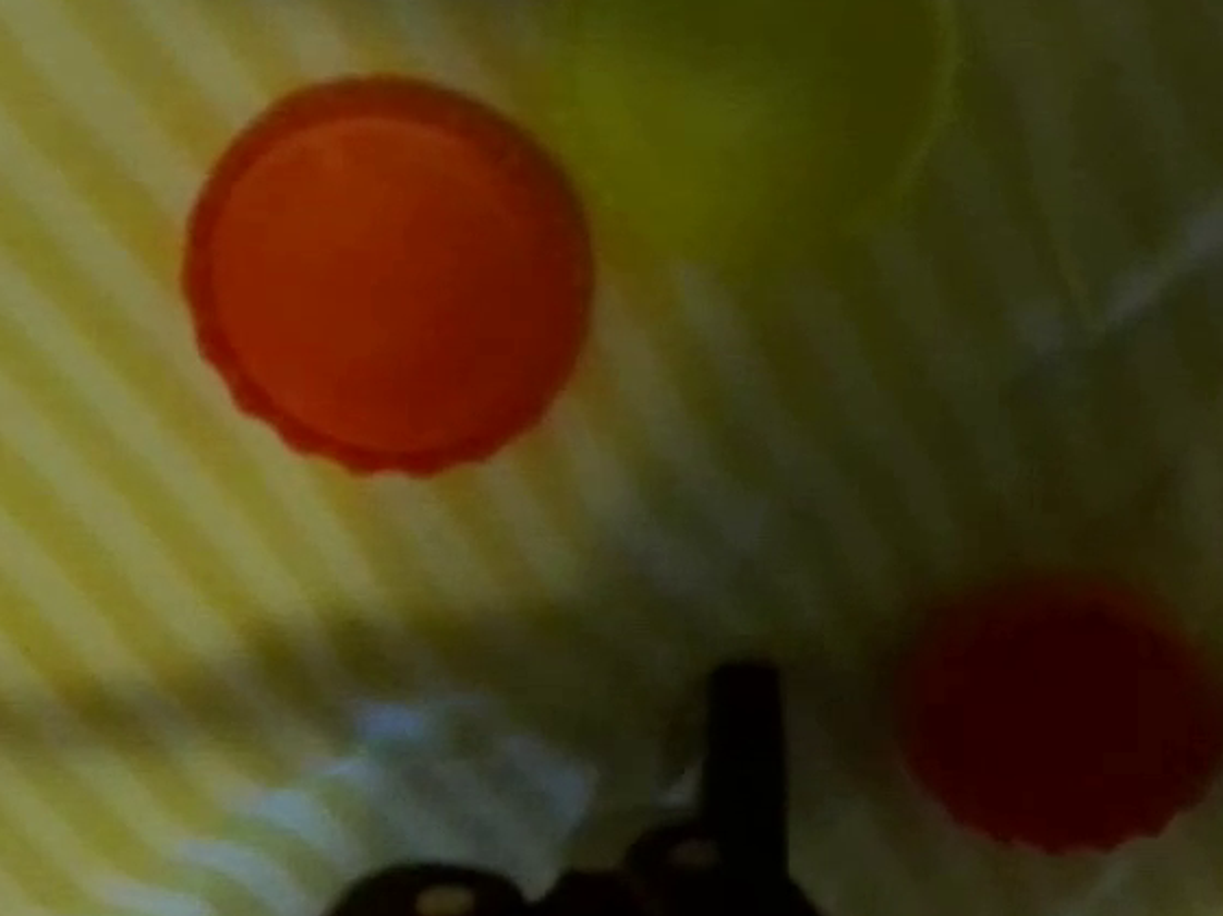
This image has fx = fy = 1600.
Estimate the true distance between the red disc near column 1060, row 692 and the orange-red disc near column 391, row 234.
about 7.6 cm
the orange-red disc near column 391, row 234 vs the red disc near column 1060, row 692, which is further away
the red disc
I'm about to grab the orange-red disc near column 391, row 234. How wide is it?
about 3.2 cm
